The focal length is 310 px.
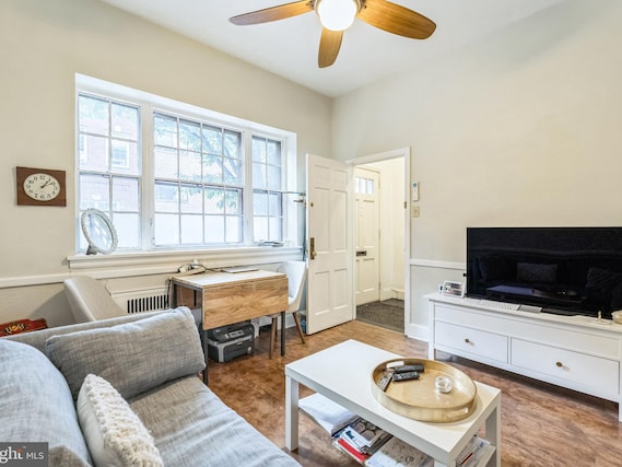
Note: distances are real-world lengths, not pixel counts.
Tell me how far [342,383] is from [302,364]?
28 centimetres

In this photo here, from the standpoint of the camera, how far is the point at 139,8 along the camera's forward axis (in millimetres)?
2523

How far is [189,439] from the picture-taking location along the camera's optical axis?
1140 millimetres

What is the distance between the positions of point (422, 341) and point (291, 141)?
2.73 m

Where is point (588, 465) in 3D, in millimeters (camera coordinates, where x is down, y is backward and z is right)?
(1165, -1516, 1398)

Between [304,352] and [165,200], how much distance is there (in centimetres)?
194

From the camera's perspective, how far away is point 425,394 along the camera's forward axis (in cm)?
134

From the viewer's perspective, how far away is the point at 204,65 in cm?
302

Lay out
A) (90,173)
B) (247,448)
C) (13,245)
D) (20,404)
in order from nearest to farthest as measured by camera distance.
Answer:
(20,404)
(247,448)
(13,245)
(90,173)

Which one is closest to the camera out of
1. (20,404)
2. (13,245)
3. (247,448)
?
(20,404)

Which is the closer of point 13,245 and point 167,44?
point 13,245

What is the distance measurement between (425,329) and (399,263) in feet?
6.62

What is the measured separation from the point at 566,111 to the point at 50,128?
12.5 ft

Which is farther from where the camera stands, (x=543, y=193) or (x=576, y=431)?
(x=543, y=193)

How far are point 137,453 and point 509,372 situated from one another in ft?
8.99

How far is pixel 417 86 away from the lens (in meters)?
3.28

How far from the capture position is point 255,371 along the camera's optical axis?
2590 millimetres

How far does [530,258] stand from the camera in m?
2.33

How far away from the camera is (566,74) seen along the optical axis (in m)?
2.34

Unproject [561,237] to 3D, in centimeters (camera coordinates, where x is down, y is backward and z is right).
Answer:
(3, -219, 181)

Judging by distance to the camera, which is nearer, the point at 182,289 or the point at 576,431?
the point at 576,431

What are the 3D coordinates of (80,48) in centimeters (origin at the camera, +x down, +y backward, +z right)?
(-137, -238, -170)

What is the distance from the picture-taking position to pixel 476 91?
112 inches
